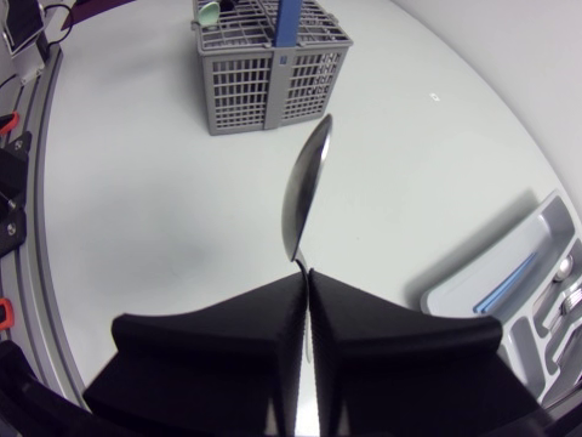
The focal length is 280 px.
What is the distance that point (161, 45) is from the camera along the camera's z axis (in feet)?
1.19

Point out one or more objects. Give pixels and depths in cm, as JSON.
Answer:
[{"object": "organizer", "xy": [467, 291], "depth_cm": 26.5}, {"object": "basket", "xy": [272, 61], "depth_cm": 21.7}, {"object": "metal spoon", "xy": [306, 188], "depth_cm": 9.7}]

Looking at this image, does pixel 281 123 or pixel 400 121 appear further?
pixel 400 121

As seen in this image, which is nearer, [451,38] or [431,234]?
[431,234]

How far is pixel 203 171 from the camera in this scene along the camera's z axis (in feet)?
0.92

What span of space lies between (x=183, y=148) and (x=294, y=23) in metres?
0.18

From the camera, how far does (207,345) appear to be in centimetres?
4.2

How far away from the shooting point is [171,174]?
0.27 metres

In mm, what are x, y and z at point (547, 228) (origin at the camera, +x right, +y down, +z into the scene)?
(447, 26, 327)

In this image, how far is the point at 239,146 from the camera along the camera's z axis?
0.30 metres

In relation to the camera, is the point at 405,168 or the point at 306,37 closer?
the point at 306,37

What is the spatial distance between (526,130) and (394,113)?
0.42 meters

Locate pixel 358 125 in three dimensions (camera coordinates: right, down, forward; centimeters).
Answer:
(8.7, -12.1, 33.9)

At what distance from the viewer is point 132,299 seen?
0.716 ft

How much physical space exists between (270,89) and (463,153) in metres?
0.31

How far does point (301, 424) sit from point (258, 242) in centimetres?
17.6

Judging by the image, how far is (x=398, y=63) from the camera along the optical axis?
0.43 meters

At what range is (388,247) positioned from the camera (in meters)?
0.28
